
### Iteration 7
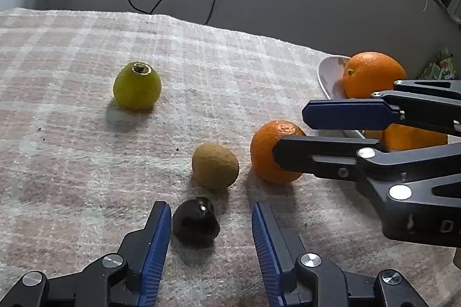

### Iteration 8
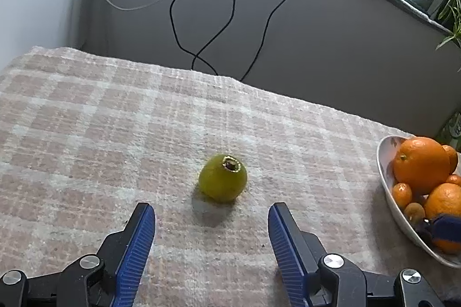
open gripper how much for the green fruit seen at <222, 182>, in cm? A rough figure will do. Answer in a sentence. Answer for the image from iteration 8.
A grasp on the green fruit seen at <222, 182> requires a jaw opening of about 3 centimeters.
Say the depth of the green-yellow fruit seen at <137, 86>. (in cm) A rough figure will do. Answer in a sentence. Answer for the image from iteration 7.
The camera sees the green-yellow fruit seen at <137, 86> at a depth of 18 centimeters.
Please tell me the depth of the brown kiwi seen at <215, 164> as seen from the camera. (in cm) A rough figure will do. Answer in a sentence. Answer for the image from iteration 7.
The brown kiwi seen at <215, 164> has a depth from the camera of 15 centimeters.
